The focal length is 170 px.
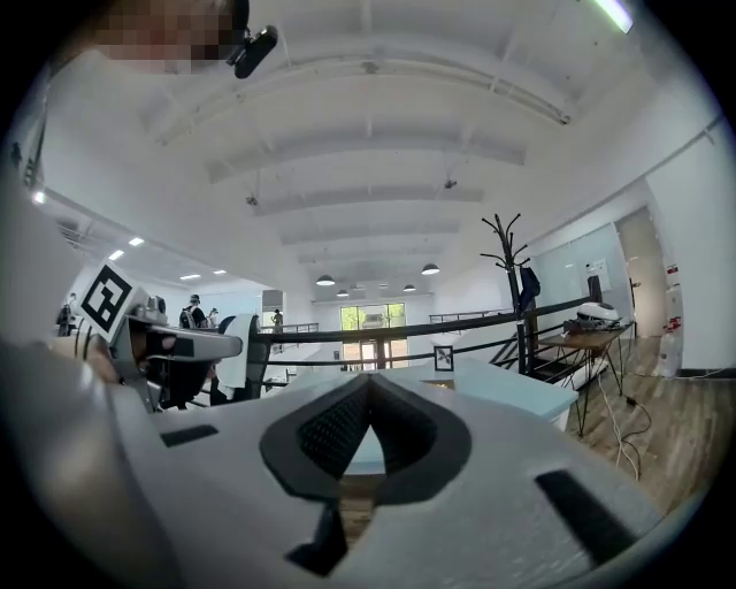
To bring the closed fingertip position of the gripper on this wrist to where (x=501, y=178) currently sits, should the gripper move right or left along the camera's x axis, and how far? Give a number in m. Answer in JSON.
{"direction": "right", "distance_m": 2.855}

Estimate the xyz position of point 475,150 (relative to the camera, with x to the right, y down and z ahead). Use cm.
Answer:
(174.1, -230.5, 215.5)

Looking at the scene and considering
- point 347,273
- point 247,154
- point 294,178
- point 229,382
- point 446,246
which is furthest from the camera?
point 347,273

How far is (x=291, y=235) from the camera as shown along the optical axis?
15.613 feet

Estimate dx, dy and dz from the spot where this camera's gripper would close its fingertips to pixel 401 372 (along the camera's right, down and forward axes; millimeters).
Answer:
(200, 469, 899)

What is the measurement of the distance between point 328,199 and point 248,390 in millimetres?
3795

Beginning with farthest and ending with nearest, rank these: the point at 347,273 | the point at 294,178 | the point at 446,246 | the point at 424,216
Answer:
the point at 347,273, the point at 446,246, the point at 424,216, the point at 294,178

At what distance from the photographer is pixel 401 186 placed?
11.238 ft

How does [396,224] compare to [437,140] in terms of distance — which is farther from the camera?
[396,224]

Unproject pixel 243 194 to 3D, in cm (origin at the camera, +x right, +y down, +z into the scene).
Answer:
(-264.2, -193.5, 284.0)

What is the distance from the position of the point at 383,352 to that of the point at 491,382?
0.750m

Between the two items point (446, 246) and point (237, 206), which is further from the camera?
point (446, 246)

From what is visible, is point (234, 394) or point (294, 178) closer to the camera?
point (234, 394)

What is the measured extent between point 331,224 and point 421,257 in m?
3.652

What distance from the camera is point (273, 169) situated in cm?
250.4

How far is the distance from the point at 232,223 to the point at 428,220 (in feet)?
16.406

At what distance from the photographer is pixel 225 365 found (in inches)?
32.22

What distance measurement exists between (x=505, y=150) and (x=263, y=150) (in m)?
4.081

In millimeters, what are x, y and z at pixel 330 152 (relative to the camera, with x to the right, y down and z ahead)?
(-622, -2099, 2229)

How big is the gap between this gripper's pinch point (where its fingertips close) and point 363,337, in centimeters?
117.9

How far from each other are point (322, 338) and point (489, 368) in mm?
1118

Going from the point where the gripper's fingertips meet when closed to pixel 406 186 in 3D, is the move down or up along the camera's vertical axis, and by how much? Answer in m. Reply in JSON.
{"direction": "up", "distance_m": 2.266}

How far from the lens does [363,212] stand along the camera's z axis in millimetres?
4154

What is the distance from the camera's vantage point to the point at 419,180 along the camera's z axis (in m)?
3.187

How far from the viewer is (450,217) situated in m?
4.423

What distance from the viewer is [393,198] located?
141.05 inches

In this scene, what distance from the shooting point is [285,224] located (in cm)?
425.3
